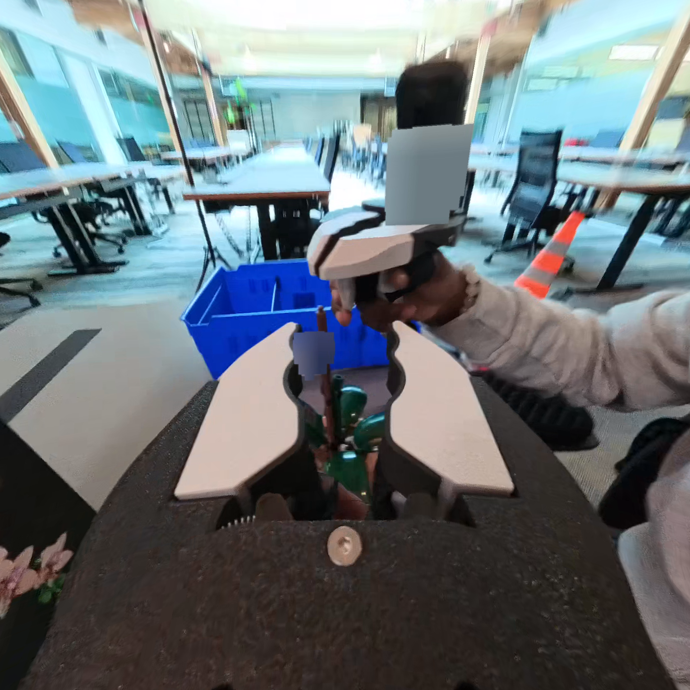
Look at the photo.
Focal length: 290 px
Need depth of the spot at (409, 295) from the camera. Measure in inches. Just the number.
9.1
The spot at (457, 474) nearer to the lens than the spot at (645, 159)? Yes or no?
yes
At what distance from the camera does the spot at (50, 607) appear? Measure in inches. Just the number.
7.8
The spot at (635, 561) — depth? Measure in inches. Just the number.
10.4
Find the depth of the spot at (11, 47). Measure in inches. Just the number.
144.5
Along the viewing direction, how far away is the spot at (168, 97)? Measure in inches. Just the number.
58.1
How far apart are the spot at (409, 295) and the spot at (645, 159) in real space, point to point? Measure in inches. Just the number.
176.1
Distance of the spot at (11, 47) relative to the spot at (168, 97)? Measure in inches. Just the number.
185.6
